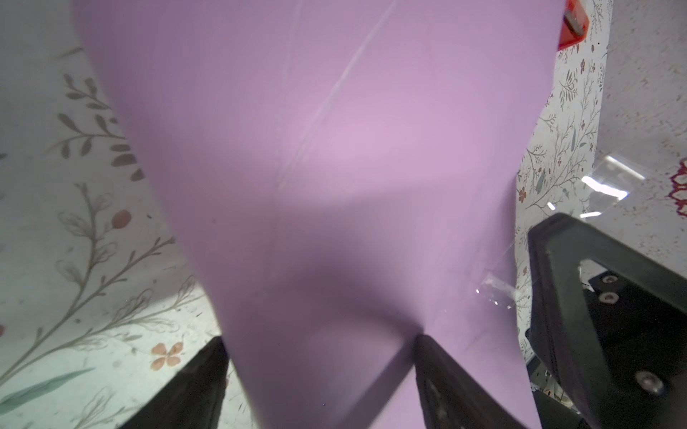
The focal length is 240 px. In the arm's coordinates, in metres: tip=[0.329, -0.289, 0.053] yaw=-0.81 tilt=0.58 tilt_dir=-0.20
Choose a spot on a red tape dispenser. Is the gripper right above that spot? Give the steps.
Red tape dispenser: at (576, 20)
Going straight down, the gripper lands at: (276, 292)
Offset right in the picture: about 0.145 m
Offset up in the picture: about 0.139 m
Picture right, in the arm's axes = (cos(yaw), sin(yaw)) = (cos(-0.81), sin(-0.81)) = (0.689, -0.724)
Picture up, in the arm's axes = (-sin(yaw), cos(yaw)) = (0.724, 0.689)
Move = offset right * picture right + offset up * picture up = 0.145 * (0.689, -0.724) + 0.139 * (0.724, 0.689) = (0.201, -0.009) m
Target = tip + move = (0.329, -0.289) + (0.201, -0.009) = (0.530, -0.298) m
Length of the move = sqrt(0.201^2 + (-0.009)^2) = 0.201 m
Lined up (within 0.02 m)? 0.201 >= 0.02, so no
